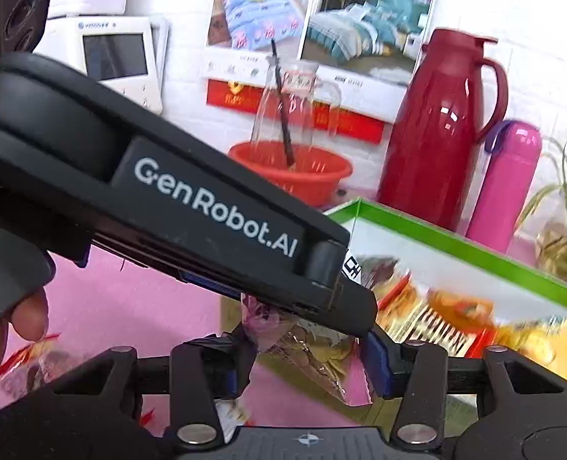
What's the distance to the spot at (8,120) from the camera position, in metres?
0.045 metres from the camera.
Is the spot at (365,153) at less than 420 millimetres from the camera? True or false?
false
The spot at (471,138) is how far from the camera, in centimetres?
Roughly 44.5 centimetres from the viewpoint.
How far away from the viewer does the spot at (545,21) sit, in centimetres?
Somewhere near 41.0 centimetres.
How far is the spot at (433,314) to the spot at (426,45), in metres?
roughly 0.425 metres
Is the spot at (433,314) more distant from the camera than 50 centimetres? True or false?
false
